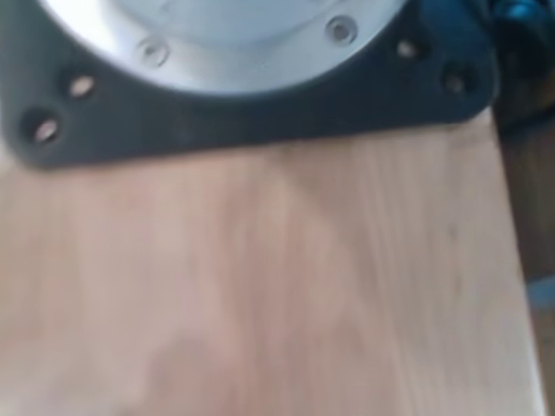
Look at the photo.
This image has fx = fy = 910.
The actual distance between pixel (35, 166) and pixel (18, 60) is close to 3.1 cm.
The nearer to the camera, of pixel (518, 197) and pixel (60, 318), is pixel (60, 318).
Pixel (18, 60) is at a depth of 26.3 cm.
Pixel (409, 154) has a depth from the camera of 27.2 cm.
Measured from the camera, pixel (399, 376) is 26.3 cm away.
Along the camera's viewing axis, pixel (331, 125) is 26.8 cm out.
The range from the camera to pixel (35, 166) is 26.2 cm.
